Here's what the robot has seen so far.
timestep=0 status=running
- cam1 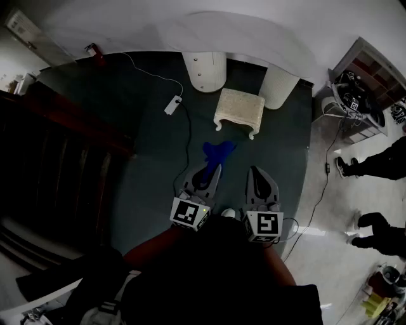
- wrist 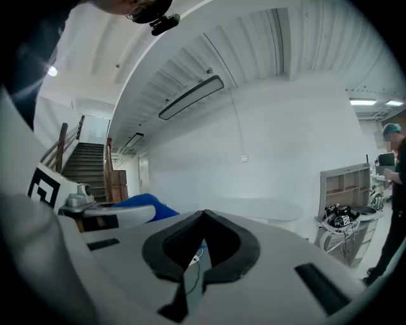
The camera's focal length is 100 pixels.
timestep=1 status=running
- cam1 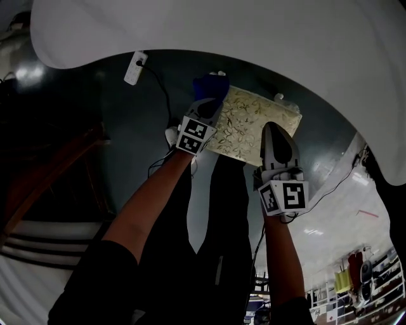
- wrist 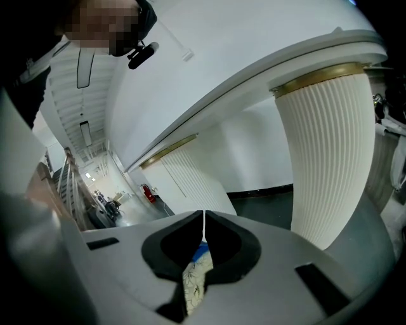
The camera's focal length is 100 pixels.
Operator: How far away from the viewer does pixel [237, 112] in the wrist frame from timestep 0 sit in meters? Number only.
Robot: 1.35
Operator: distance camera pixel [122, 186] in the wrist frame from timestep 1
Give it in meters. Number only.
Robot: 3.68
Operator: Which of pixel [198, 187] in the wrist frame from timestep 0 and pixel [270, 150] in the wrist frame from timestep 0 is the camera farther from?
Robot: pixel [198, 187] in the wrist frame from timestep 0
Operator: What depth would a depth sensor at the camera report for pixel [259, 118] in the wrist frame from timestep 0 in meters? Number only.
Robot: 1.18
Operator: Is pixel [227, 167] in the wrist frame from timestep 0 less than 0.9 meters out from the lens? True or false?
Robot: false
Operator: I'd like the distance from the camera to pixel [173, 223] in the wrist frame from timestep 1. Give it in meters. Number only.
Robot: 0.08
